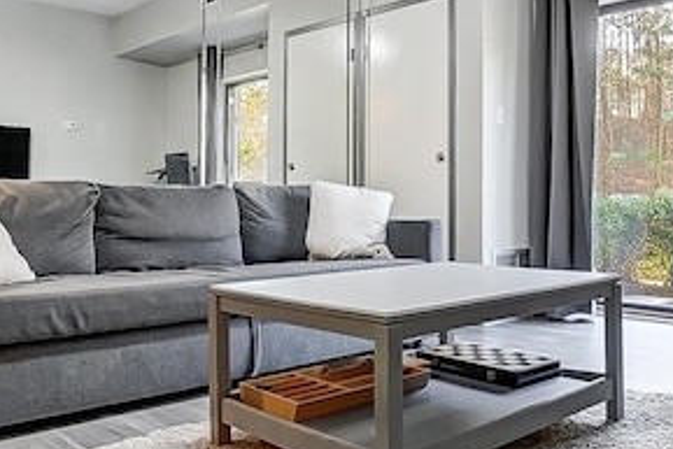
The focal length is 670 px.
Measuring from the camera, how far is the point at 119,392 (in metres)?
2.44

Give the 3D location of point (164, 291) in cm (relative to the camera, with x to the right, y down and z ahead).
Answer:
(-60, 24, 255)

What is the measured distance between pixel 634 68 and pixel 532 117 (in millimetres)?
749

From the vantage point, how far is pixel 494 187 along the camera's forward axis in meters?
4.22

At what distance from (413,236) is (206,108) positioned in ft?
5.62

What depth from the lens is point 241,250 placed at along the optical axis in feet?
11.9

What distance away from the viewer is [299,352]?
2.92 m

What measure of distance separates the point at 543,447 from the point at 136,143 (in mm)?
3262

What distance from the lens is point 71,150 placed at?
4.08 m

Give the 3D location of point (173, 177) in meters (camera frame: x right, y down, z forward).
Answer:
(-1.00, -0.30, 4.45)

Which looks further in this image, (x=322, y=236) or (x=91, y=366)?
(x=322, y=236)

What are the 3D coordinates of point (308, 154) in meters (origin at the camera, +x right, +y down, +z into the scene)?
(-0.18, -0.53, 5.16)

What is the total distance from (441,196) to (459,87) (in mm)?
726

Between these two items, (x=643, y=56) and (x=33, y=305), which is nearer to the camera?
(x=33, y=305)

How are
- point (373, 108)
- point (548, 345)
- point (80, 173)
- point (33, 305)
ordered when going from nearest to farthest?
1. point (33, 305)
2. point (548, 345)
3. point (80, 173)
4. point (373, 108)

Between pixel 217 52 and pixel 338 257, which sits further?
pixel 217 52

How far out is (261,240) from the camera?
3719mm

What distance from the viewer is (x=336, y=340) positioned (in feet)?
10.2

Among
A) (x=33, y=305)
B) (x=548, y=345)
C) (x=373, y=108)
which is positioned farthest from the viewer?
(x=373, y=108)

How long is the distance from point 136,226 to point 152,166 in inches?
48.4

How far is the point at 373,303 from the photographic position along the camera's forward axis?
160 centimetres

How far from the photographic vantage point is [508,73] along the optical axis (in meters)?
4.28

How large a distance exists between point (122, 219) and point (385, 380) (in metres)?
2.11
